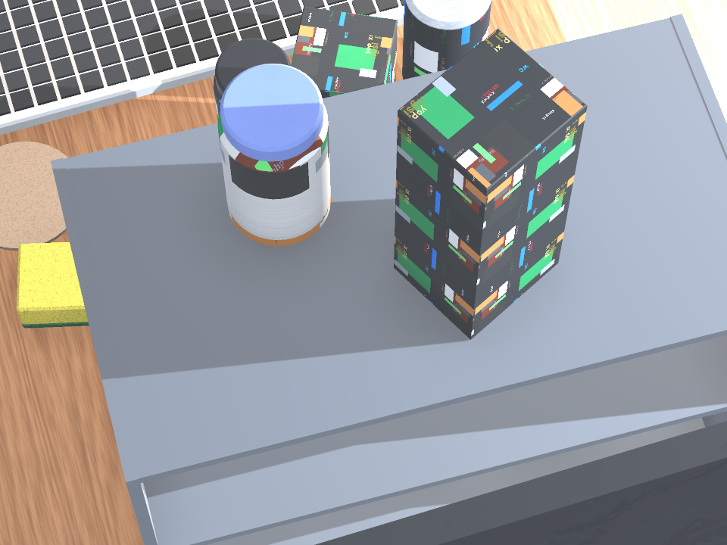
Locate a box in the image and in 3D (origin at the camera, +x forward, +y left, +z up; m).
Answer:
(485, 181), at (1.073, -0.064, 0.048)

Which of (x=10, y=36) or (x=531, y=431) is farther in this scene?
(x=10, y=36)

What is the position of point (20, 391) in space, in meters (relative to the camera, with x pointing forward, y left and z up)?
(1.526, 0.256, -0.089)

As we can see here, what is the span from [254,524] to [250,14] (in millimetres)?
496

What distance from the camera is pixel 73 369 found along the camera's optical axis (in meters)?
1.534

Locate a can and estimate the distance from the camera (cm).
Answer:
(441, 33), 153.5 cm

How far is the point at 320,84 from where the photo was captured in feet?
4.669

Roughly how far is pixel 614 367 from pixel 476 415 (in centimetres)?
10.0

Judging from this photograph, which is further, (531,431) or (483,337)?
(531,431)

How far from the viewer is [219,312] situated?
1248mm

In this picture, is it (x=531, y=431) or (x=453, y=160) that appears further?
(x=531, y=431)

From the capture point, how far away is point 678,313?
4.093ft

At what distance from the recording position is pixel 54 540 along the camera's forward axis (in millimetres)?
1474

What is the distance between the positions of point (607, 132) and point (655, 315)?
0.131 metres

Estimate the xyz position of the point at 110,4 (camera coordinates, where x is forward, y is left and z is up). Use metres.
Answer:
(1.660, 0.205, 0.217)

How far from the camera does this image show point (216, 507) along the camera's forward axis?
133.4 centimetres

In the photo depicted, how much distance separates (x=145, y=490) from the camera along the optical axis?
133.9cm

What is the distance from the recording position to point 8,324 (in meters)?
1.551

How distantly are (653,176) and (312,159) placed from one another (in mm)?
238
